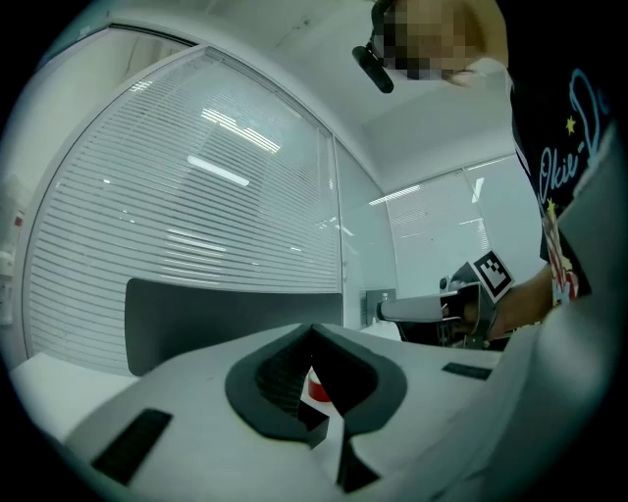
<question>Not the pixel distance, the real one: how far is the point at column 398, row 254 from the point at column 383, row 168? [feet]</question>
<answer>roughly 4.4 feet</answer>
<question>What's the depth of the point at column 383, row 168 in this frame? [feet]</question>
<answer>roughly 6.4 feet</answer>
<question>Out of the point at column 398, row 254 and the point at column 361, row 214, which one is the farther away?</question>
<answer>the point at column 398, row 254</answer>
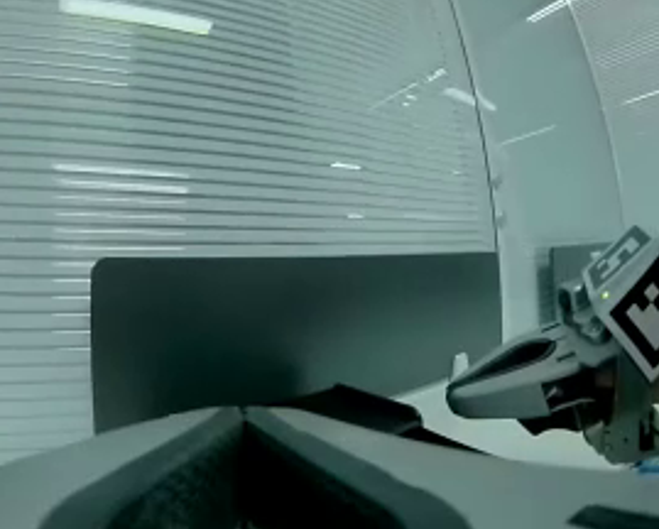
<question>Not the pixel distance, the real one: how far is the point at column 366, row 285 from the point at column 395, row 241? [feet]</question>
<answer>roughly 0.4 feet</answer>
<question>What's the depth of the point at column 30, row 6 in this frame? [feet]</question>
<answer>roughly 1.1 feet</answer>
<question>Out of the point at column 554, row 167 and the point at column 478, row 62, which one is the farther away?</question>
<answer>the point at column 554, row 167</answer>
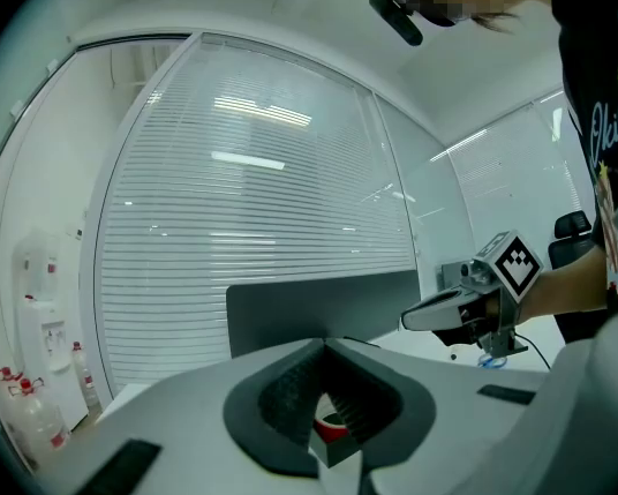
<question>Not the pixel distance, the real one: how far is the point at column 276, row 149 from the point at column 444, row 234? [feet]</question>
<answer>roughly 3.8 feet</answer>
<question>What's the depth of the point at column 411, row 137 in this frame? [feet]</question>
<answer>roughly 3.7 feet</answer>
<question>Out of the point at column 226, row 230 and the point at column 444, row 234, which one is the farther away?</question>
<answer>the point at column 444, row 234</answer>
